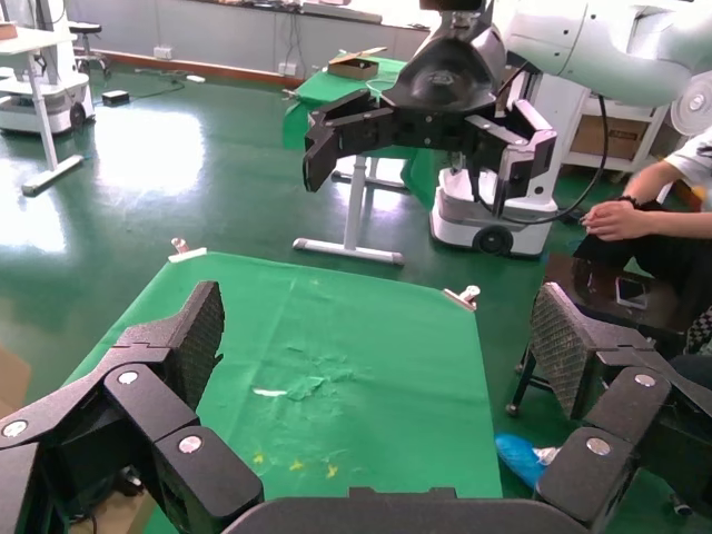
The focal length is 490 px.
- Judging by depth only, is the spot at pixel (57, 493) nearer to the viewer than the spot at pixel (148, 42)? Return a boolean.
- true
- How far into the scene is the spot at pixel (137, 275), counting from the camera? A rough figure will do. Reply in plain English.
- The distance between the camera and the spot at pixel (137, 275) comes out to 200 cm.
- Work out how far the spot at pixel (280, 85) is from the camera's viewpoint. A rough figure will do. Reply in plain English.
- Seen from the camera, the spot at pixel (280, 85) lies at a depth of 450 cm.
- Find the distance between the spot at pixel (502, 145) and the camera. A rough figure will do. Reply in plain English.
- In this image, the depth of the spot at pixel (502, 145) is roughly 31 cm.
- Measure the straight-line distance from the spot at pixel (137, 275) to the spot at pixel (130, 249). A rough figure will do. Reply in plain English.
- Going straight from the spot at pixel (137, 275) to the spot at pixel (130, 249) covers 22 cm.
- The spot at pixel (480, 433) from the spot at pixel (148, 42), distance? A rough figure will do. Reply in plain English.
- The real-world distance between the spot at pixel (480, 433) and the spot at pixel (148, 42) is approximately 492 cm.
